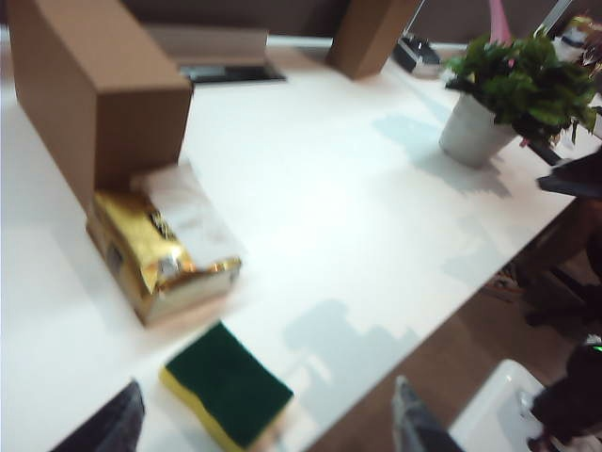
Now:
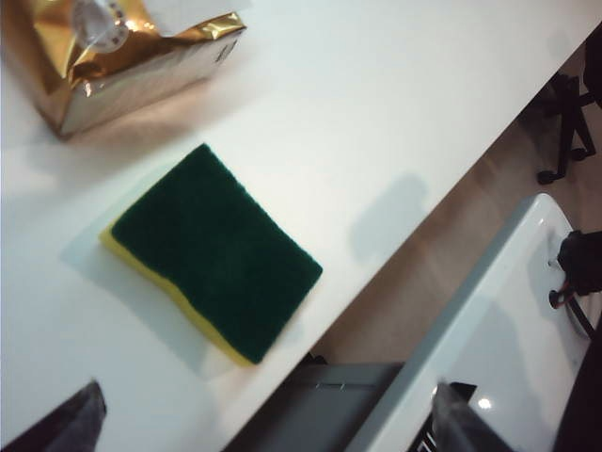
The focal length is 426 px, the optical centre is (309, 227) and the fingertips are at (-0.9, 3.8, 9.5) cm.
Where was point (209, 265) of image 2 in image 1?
[218, 387]
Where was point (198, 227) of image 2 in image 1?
[214, 366]
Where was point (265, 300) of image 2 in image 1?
[252, 410]
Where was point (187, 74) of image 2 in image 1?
[212, 289]
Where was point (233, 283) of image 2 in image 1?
[232, 398]
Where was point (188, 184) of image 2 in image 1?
[210, 342]
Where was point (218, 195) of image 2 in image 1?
[227, 349]
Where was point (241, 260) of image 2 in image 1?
[238, 386]
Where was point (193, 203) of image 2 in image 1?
[212, 353]
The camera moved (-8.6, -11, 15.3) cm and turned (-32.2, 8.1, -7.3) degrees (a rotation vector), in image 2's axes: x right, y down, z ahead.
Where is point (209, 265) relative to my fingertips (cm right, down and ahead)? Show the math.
Same point in image 1: (218, 387)
Lens distortion: small
Without the rotation = (218, 387) rotated by (32.2, -8.1, 7.3) degrees = (152, 124)
Parallax in y = 124 - 265 = -141 px
Pixels from centre = 124 - 227 = -103 px
Depth = (focal length * move down - pixels from centre * move ahead) / parallax = (426 * (-11) - (-103) * 15.3) / (-141) = (-4686 - (-1575.9)) / (-141) = -3110.1 / (-141) = 22.1 cm
Right of the camera = (x - centre x) * depth / focal length = (209 - 309) * 22.1 / 426 = -5.2 cm
Down from the camera = (y - centre y) * depth / focal length = (265 - 227) * 22.1 / 426 = 2.0 cm
From the fingertips = (right, down, depth) - fingertips = (-5.2, 2.0, 22.1) - (-0.9, 3.8, 9.5) = (-4.3, -1.8, 12.6) cm
Between the fingers? no
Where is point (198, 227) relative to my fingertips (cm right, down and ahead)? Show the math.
Same point in image 1: (214, 366)
Lens distortion: small
Without the rotation = (214, 366) rotated by (32.2, -8.1, 7.3) degrees = (147, 103)
Parallax in y = 103 - 227 = -124 px
Pixels from centre = 103 - 227 = -124 px
Depth = (focal length * move down - pixels from centre * move ahead) / parallax = (426 * (-11) - (-124) * 15.3) / (-124) = (-4686 - (-1897.2)) / (-124) = -2788.8 / (-124) = 22.5 cm
Right of the camera = (x - centre x) * depth / focal length = (198 - 309) * 22.5 / 426 = -5.9 cm
Down from the camera = (y - centre y) * depth / focal length = (227 - 227) * 22.5 / 426 = 0.0 cm
From the fingertips = (right, down, depth) - fingertips = (-5.9, 0.0, 22.5) - (-0.9, 3.8, 9.5) = (-5.0, -3.8, 13.0) cm
Between the fingers? no
